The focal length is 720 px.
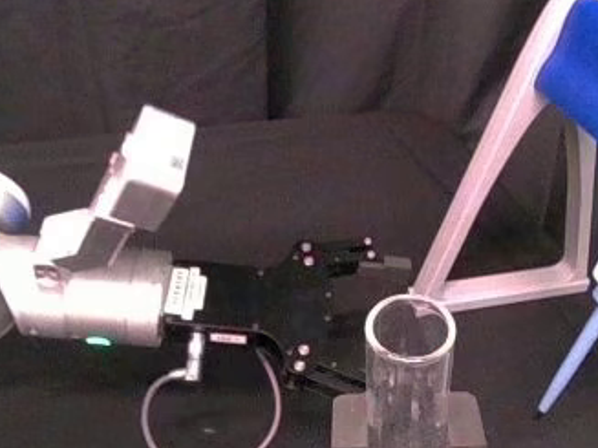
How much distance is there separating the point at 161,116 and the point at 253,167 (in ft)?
1.52

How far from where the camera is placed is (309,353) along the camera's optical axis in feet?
1.37

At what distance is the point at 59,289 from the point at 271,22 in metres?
0.48

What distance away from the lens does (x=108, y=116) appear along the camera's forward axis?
0.82 meters

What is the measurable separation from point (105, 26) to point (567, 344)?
54.9 cm

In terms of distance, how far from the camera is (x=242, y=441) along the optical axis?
0.49 m

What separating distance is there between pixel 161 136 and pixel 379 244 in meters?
0.39

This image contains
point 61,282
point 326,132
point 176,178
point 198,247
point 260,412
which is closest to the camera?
point 176,178

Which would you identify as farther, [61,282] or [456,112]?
[456,112]

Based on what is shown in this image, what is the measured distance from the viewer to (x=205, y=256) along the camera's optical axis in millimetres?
658

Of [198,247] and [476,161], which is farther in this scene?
[198,247]

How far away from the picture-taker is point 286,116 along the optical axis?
2.889ft

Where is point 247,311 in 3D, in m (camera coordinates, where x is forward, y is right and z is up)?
(0.427, -0.029, -0.051)

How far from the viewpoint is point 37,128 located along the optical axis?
32.32 inches

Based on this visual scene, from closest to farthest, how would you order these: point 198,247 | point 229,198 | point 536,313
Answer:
1. point 536,313
2. point 198,247
3. point 229,198

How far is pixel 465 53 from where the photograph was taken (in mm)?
849

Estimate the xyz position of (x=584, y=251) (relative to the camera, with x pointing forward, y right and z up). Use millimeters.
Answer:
(604, 245, -24)

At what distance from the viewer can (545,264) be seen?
0.66 m

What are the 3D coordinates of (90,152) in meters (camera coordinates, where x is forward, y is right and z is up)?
(0.789, -0.223, 0.077)

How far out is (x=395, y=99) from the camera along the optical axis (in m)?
0.89

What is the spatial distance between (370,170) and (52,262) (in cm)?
45.9

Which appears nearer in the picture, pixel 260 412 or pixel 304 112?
pixel 260 412

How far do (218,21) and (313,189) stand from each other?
0.683 feet
